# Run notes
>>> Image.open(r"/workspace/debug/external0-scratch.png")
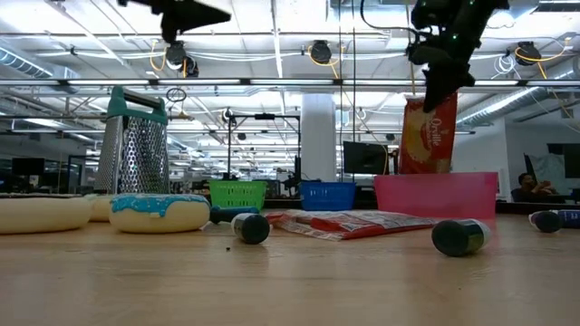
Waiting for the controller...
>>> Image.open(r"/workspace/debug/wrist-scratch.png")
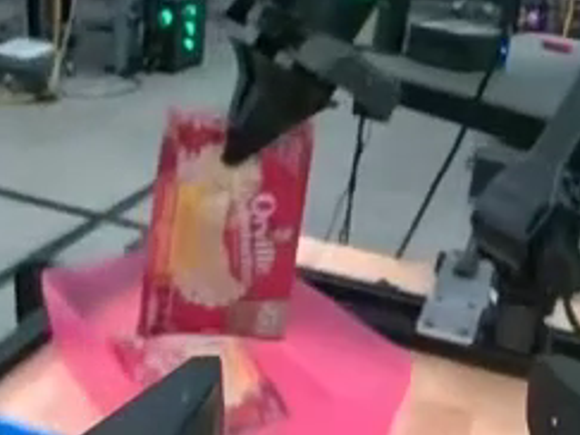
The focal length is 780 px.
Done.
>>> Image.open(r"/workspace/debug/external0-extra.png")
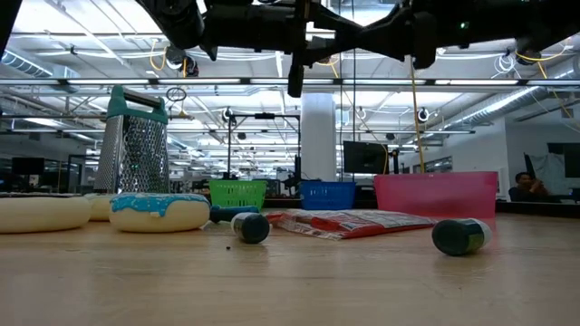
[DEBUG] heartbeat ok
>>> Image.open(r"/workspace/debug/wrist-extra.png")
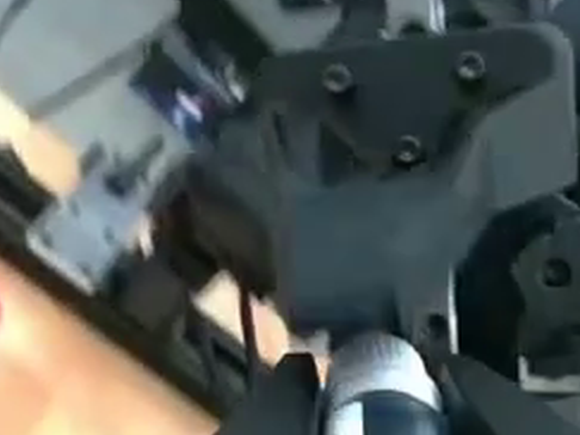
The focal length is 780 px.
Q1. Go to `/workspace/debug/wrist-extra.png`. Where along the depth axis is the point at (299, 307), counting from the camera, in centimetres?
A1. 10.0 cm

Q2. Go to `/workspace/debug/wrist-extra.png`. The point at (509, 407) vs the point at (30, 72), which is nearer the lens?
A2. the point at (509, 407)

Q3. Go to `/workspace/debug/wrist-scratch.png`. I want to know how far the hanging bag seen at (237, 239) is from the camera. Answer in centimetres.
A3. 50.3 cm

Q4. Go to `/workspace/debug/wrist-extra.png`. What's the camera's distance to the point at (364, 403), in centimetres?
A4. 8.7 cm

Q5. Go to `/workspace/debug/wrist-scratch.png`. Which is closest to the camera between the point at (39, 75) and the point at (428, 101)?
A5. the point at (428, 101)

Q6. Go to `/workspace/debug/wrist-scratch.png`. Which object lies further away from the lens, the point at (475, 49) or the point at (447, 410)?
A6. the point at (475, 49)

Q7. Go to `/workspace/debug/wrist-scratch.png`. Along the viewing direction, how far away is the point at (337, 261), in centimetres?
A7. 82.5 cm

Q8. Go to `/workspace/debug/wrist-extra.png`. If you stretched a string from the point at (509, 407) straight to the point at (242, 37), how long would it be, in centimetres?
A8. 77.8 cm

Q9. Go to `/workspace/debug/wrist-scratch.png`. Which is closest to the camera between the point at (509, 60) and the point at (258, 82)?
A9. the point at (258, 82)

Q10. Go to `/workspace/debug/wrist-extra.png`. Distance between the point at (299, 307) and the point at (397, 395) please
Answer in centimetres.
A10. 1.8 cm

